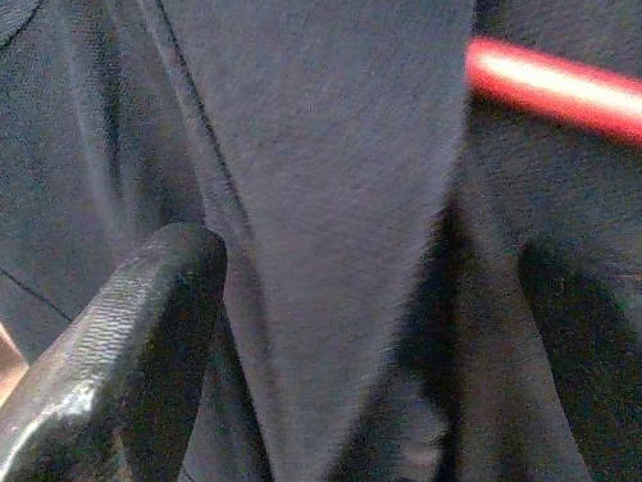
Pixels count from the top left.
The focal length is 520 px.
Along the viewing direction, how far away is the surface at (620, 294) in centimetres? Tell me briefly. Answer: Approximately 6.8 centimetres.
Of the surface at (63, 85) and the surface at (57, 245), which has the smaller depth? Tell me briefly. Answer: The surface at (63, 85).
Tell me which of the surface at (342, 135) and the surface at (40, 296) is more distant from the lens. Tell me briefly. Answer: The surface at (40, 296) is deeper.
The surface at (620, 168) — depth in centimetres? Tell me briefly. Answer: It's roughly 8.6 centimetres from the lens.
